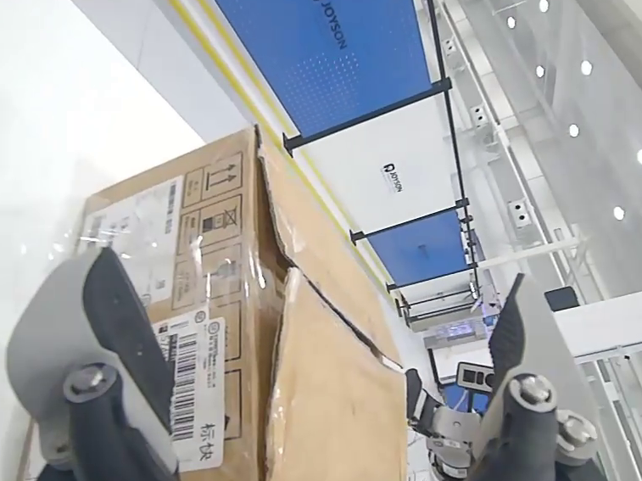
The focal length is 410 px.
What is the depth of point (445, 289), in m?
4.804
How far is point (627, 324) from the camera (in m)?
4.563
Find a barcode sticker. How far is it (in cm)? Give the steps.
Location: (197, 374)
Edges: (188, 313), (213, 469)
Span in the image = √((213 − 188)² + (469 − 313)²) = 158 px
Actual span ≈ 8.4 cm
Distance = focal length × actual span ÷ span in the image = 410 × 8.4 ÷ 158 = 21.8 cm
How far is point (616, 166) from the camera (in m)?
5.545
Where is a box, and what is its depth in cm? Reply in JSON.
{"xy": [225, 210], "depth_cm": 25.6}
